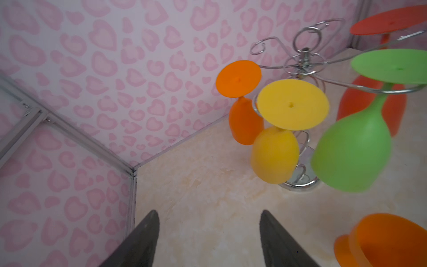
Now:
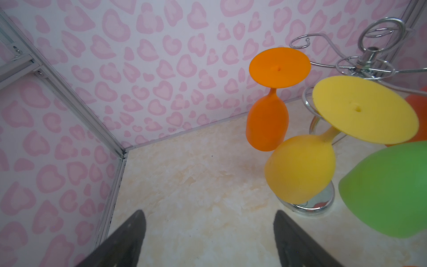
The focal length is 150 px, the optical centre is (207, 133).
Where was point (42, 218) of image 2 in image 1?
[75, 243]
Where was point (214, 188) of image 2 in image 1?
[218, 185]
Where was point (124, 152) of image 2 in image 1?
[133, 170]
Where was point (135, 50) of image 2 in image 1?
[125, 79]
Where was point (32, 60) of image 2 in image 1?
[40, 111]
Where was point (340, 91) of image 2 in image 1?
[278, 93]
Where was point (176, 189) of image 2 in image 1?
[185, 193]
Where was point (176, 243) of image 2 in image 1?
[193, 240]
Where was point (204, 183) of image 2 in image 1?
[209, 183]
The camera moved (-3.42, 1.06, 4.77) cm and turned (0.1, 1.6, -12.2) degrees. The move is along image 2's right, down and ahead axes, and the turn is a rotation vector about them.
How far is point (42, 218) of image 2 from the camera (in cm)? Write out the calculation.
Match in image 1: (75, 243)
Lens distortion: small, but non-square pixels can throw off triangulation
Depth ≈ 37.2 cm
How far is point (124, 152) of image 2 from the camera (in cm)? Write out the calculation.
Match in image 1: (133, 170)
Lens distortion: small
With the camera's turn undone = (133, 170) rotated by (-0.1, -1.6, 12.2) degrees = (121, 154)
Shift in x = 121 - 124 = -3 px, too small to triangulate
Depth ≈ 70.5 cm
